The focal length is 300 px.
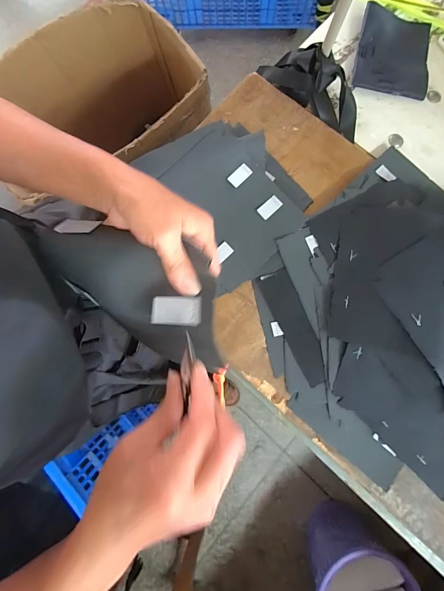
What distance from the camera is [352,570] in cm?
106.9

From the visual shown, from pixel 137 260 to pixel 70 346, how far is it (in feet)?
0.26

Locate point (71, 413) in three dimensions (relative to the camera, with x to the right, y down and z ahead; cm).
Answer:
(-12.4, 9.0, 28.7)

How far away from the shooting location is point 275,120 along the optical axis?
0.46 metres

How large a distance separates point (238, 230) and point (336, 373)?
9.66 inches

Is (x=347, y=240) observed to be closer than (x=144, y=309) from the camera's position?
No

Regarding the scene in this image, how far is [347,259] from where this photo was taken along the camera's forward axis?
0.43 metres

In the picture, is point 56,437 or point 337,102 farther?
point 337,102

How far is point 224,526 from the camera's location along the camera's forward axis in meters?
1.28

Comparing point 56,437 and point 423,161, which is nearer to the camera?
point 56,437

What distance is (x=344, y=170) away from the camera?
448mm

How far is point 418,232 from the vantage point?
1.313 feet

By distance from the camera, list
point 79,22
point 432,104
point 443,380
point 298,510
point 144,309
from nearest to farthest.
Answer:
point 144,309 < point 443,380 < point 432,104 < point 79,22 < point 298,510

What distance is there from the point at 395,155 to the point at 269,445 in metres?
1.13

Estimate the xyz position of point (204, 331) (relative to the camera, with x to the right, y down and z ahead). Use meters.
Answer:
(-0.011, 0.023, 0.243)

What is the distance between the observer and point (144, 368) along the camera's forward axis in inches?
18.22

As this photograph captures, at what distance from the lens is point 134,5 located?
0.67 meters

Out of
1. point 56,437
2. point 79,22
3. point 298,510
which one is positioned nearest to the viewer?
point 56,437

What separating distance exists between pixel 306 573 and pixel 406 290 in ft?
4.16

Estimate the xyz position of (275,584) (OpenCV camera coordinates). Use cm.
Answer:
(19.6, 95.7, 127.4)

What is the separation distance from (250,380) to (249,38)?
167.9 centimetres

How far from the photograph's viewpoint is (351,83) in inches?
17.79

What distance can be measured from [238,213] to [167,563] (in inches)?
51.36
